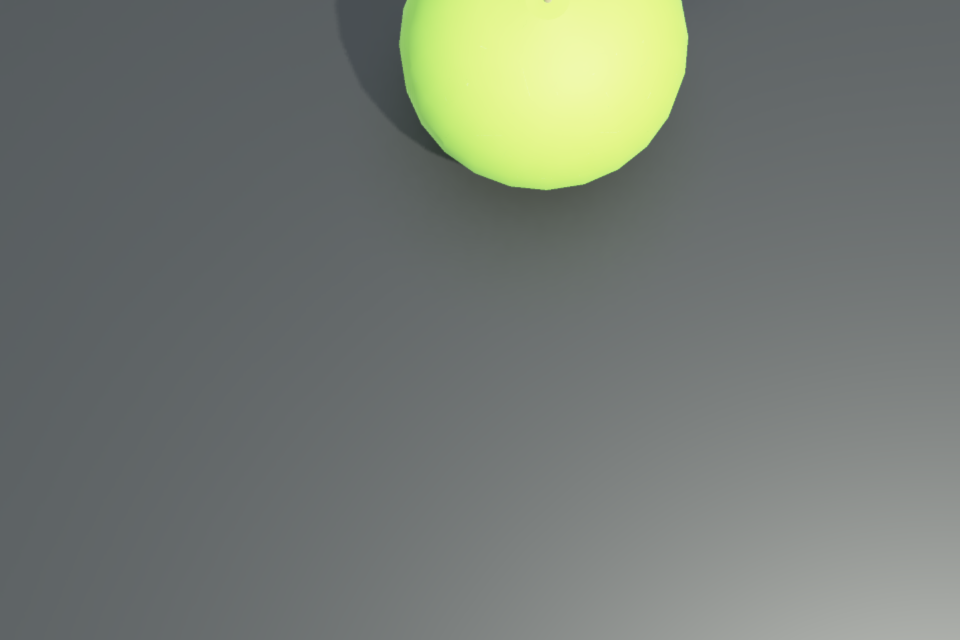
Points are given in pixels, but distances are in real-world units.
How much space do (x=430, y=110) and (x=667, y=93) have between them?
0.066 metres

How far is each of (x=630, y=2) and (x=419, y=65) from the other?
0.060 m

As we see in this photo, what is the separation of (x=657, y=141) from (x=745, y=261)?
4.6cm

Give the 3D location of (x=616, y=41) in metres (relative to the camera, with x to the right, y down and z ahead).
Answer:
(0.036, -0.074, 0.428)

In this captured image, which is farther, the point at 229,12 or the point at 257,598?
the point at 229,12

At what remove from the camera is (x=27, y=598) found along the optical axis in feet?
1.559

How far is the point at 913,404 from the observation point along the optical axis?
1.585ft

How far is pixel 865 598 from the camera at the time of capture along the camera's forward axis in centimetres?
47.4

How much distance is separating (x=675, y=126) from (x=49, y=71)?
195 mm

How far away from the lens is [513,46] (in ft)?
1.397

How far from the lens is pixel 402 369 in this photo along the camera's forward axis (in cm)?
48.6

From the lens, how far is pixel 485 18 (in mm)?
428

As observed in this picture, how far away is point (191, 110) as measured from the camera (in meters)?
0.500

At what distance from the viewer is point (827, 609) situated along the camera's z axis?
1.553 ft

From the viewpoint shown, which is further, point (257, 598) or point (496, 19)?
point (257, 598)

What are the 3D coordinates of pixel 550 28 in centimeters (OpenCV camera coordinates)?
(1.9, -7.7, 42.5)

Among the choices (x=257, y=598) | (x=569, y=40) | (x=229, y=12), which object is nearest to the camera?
(x=569, y=40)

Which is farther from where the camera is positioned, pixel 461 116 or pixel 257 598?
pixel 257 598

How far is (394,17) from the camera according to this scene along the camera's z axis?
505mm

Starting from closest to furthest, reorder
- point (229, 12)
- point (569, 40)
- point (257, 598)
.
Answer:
point (569, 40)
point (257, 598)
point (229, 12)

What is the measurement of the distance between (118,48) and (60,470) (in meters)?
0.132

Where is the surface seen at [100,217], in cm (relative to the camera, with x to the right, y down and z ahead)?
(-11.6, -3.1, 49.5)

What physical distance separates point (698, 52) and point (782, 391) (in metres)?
0.109
